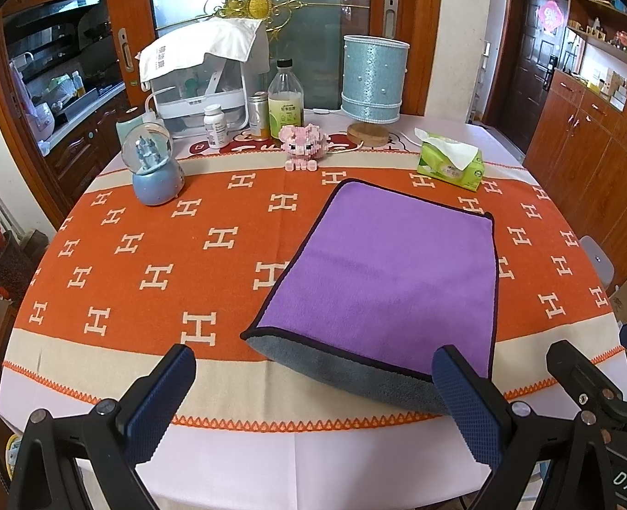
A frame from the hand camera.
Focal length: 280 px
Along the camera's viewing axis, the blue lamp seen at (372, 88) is 19.3 in out.
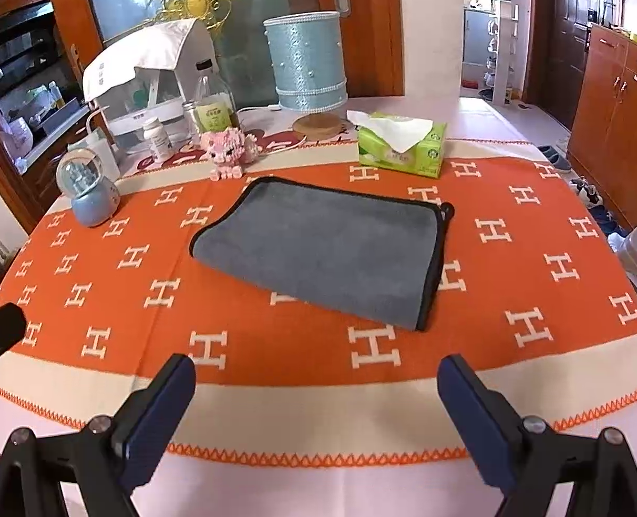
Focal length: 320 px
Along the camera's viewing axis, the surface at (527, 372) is 10.0 in out.
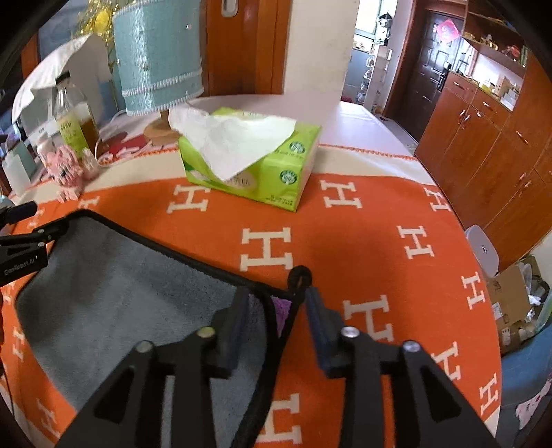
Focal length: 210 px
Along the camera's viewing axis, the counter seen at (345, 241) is 8.0 in out.
